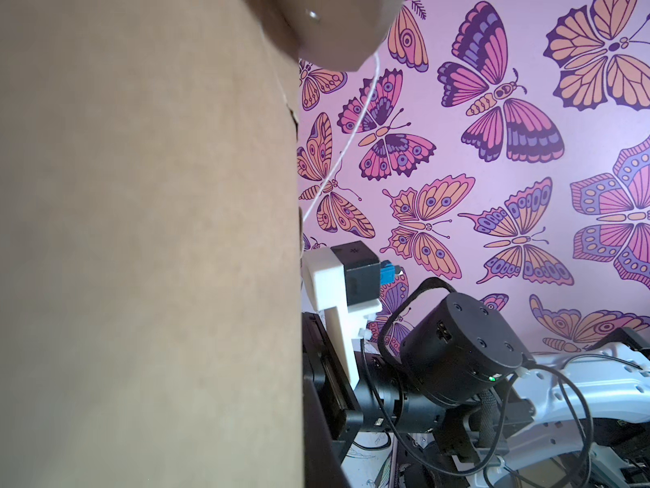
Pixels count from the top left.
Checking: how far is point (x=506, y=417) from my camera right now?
Depth: 0.27 m.
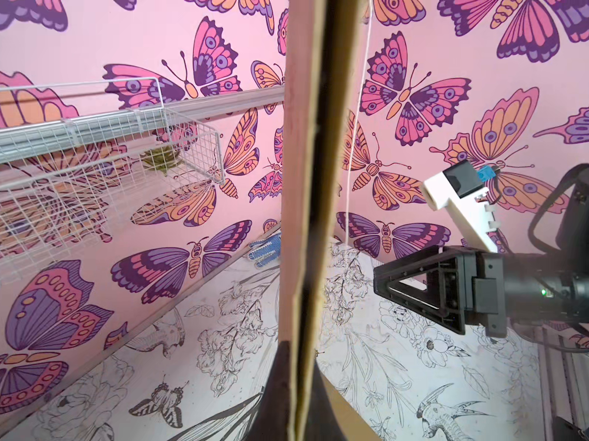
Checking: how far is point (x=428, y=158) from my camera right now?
Depth: 0.59 m.
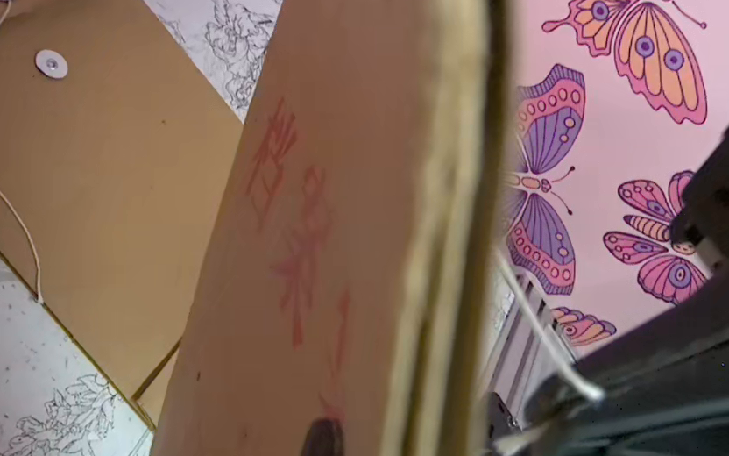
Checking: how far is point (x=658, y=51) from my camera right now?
Depth: 0.65 m.
